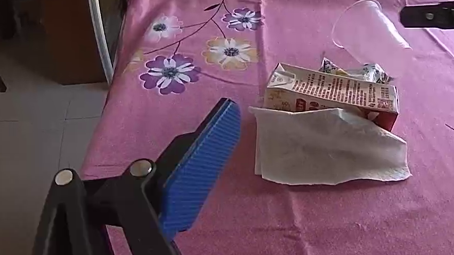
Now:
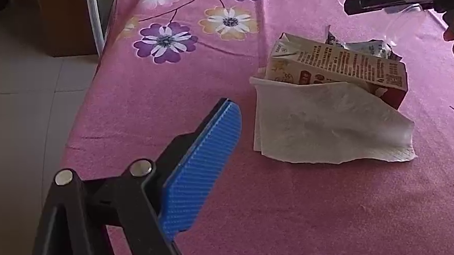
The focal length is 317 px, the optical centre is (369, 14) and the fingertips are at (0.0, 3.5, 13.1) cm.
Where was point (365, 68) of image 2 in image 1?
[357, 93]
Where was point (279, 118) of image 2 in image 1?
[278, 143]
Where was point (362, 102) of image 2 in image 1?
[356, 126]
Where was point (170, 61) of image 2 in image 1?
[175, 92]
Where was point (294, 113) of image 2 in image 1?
[292, 138]
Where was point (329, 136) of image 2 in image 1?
[326, 159]
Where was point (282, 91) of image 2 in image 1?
[280, 118]
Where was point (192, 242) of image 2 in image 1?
out of view
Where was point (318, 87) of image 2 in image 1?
[312, 114]
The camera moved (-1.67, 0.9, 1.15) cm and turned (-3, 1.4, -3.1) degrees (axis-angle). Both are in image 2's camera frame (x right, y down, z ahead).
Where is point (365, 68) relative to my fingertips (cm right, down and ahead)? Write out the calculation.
In image 1: (357, 93)
Lens distortion: small
Without the rotation = (357, 93) rotated by (3, -1.4, 3.1) degrees = (346, 75)
Shift in x = 346 - 365 = -19 px
Pixels from centre = 346 - 369 = -23 px
Depth = (focal length * move right - pixels from centre * move ahead) / shift = (317 * (-1.67) - (-23) * 1.15) / (-19) = (-529.39 - (-26.45)) / (-19) = -502.94 / (-19) = 26.5 cm
Right of the camera = (x - centre x) * depth / focal length = (365 - 369) * 26.5 / 317 = -0.3 cm
Down from the camera = (y - centre y) * depth / focal length = (68 - 14) * 26.5 / 317 = 4.5 cm
Offset = (right, down, depth) - fingertips = (-0.3, 4.5, 26.5) - (0.0, 3.5, 13.1) = (-0.3, 1.0, 13.4) cm
If I closed now, would that point be between the fingertips? no
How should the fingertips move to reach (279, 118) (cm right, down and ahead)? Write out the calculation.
In image 1: (278, 143)
Lens distortion: too large to triangulate
Depth: about 24.0 cm
Right of the camera: about -7.3 cm
Down from the camera: about 8.4 cm
Offset = (right, down, depth) - fingertips = (-7.3, 8.4, 24.0) - (0.0, 3.5, 13.1) = (-7.3, 4.9, 10.9) cm
If I closed now, would that point be between the fingertips? no
